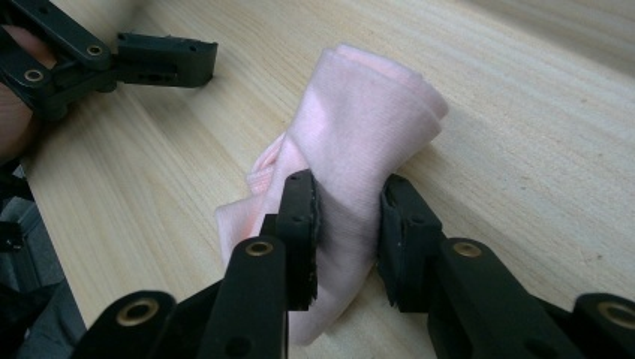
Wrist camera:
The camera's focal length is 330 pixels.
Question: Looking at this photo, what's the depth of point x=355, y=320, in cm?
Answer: 10.9cm

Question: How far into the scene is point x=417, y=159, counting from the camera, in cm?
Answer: 11.5cm

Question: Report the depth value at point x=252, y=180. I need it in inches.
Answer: 4.7in

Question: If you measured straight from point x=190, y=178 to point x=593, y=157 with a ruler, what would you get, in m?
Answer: 0.151m

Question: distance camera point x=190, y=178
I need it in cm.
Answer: 15.1cm

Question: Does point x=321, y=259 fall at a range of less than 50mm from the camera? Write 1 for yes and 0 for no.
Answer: 0

